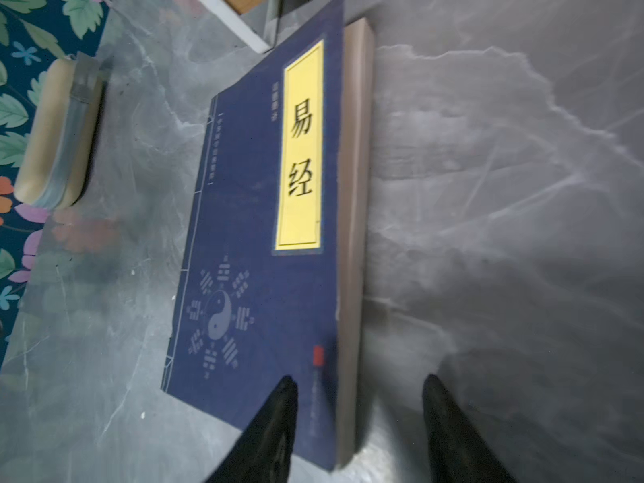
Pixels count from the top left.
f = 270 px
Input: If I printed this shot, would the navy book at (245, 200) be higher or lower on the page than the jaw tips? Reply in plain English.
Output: In the shot, the navy book at (245, 200) appears higher than the jaw tips.
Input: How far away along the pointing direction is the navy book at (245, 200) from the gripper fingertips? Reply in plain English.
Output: Depth-wise, along the approach, the navy book at (245, 200) lies in front of the fingers by 8.4 centimeters.
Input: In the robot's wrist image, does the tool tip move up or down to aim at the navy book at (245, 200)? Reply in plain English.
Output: From the wrist cam's viewpoint, getting the tool on the navy book at (245, 200) means going up.
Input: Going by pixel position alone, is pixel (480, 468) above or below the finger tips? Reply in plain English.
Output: In the photo, pixel (480, 468) is below the finger tips.
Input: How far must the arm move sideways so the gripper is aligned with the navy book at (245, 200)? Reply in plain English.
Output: The lateral offset of the navy book at (245, 200) from the gripper fingertips is 6.1 centimeters left.
